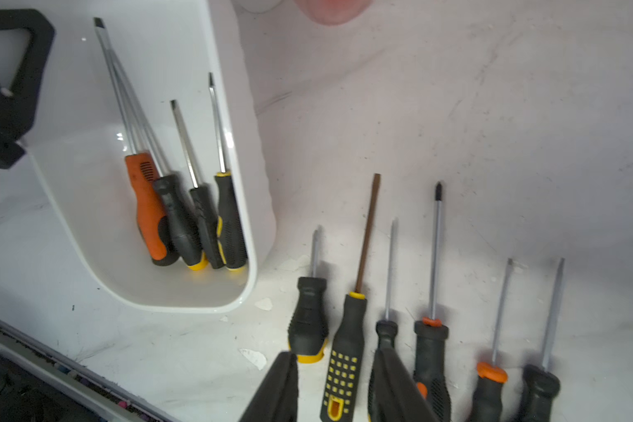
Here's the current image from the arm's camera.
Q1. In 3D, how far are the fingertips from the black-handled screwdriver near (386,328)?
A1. The gap is 13.1 cm.

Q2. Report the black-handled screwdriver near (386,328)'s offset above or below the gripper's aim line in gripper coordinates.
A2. You'd move 8.5 cm down.

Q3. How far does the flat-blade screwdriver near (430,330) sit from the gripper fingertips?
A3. Around 13.1 cm to the flat-blade screwdriver near (430,330).

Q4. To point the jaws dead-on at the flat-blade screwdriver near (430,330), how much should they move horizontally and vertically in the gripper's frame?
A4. It's 6.9 cm right and 7.6 cm down.

